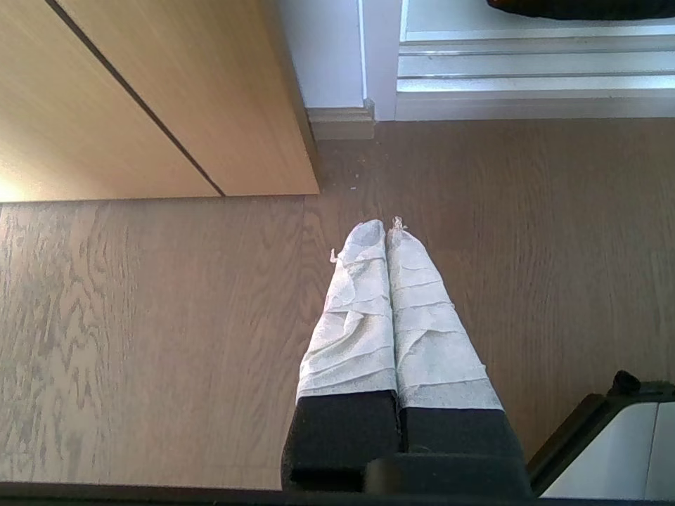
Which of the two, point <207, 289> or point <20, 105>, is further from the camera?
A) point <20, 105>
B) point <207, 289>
B)
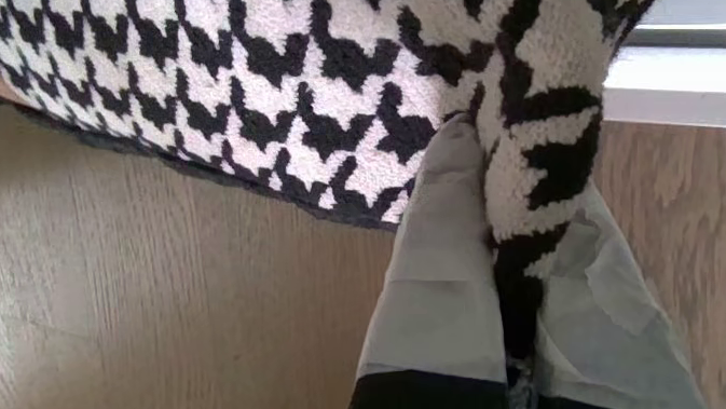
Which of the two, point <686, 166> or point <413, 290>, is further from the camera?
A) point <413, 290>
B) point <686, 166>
B)
